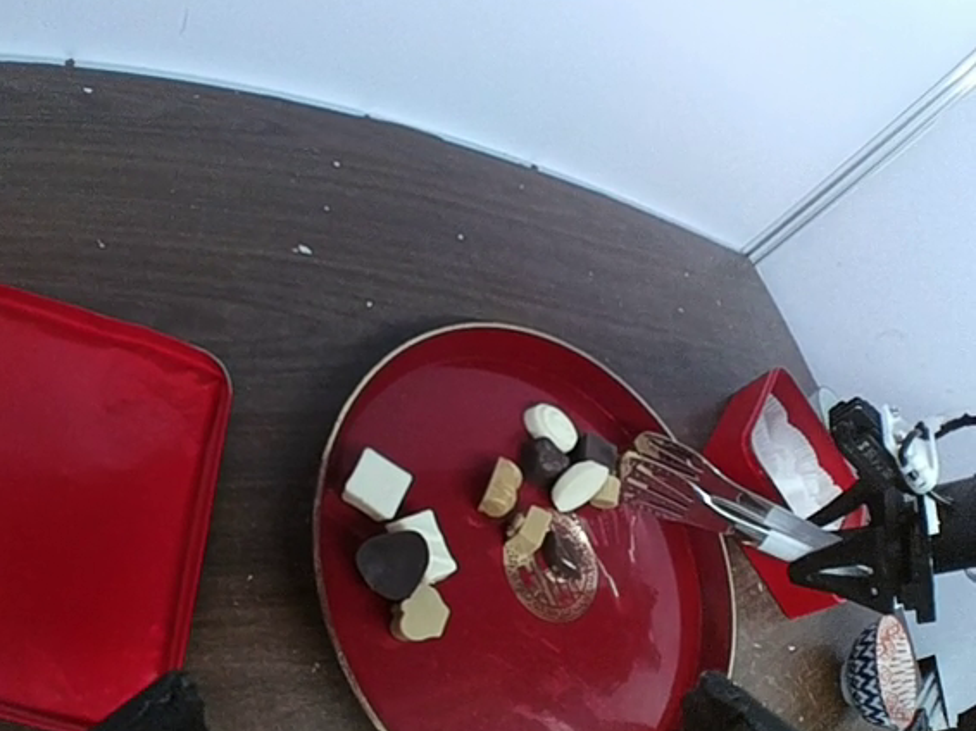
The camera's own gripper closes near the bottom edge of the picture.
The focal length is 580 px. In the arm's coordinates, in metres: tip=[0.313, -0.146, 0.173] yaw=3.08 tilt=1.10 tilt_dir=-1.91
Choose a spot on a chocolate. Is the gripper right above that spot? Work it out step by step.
Chocolate: at (392, 559)
Where the gripper would land: (259, 729)
Error right in the picture ~ 0.047 m
Error up in the picture ~ 0.081 m
Picture right, in the arm's axes = (cos(yaw), sin(yaw)) = (cos(3.08), sin(3.08)) = (-0.998, 0.062)
Picture up, in the arm's axes = (-sin(yaw), cos(yaw)) = (-0.062, -0.998)
Move = error right * picture right + error up * picture up = 0.047 * (-0.998, 0.062) + 0.081 * (-0.062, -0.998) = (-0.052, -0.078) m
Goal = tip + move = (0.313, -0.146) + (-0.052, -0.078) = (0.261, -0.224) m
Distance to move = sqrt((-0.052)**2 + (-0.078)**2) = 0.094 m
Lined up (within 0.02 m)? 0.094 >= 0.02, so no
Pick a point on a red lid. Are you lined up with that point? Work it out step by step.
Red lid: at (50, 433)
Where the gripper would land: (259, 729)
Error right in the picture ~ -0.117 m
Error up in the picture ~ 0.107 m
Picture right, in the arm's axes = (cos(yaw), sin(yaw)) = (cos(3.08), sin(3.08)) = (-0.998, 0.062)
Picture up, in the arm's axes = (-sin(yaw), cos(yaw)) = (-0.062, -0.998)
Move = error right * picture right + error up * picture up = -0.117 * (-0.998, 0.062) + 0.107 * (-0.062, -0.998) = (0.110, -0.114) m
Goal = tip + move = (0.313, -0.146) + (0.110, -0.114) = (0.423, -0.260) m
Distance to move = sqrt(0.110**2 + (-0.114)**2) = 0.158 m
Lined up (within 0.02 m)? 0.158 >= 0.02, so no
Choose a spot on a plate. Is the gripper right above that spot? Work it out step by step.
Plate: at (545, 700)
Where the gripper would land: (259, 729)
Error right in the picture ~ 0.150 m
Error up in the picture ~ 0.023 m
Picture right, in the arm's axes = (cos(yaw), sin(yaw)) = (cos(3.08), sin(3.08)) = (-0.998, 0.062)
Picture up, in the arm's axes = (-sin(yaw), cos(yaw)) = (-0.062, -0.998)
Move = error right * picture right + error up * picture up = 0.150 * (-0.998, 0.062) + 0.023 * (-0.062, -0.998) = (-0.151, -0.014) m
Goal = tip + move = (0.313, -0.146) + (-0.151, -0.014) = (0.162, -0.160) m
Distance to move = sqrt((-0.151)**2 + (-0.014)**2) = 0.152 m
Lined up (within 0.02 m)? 0.152 >= 0.02, so no
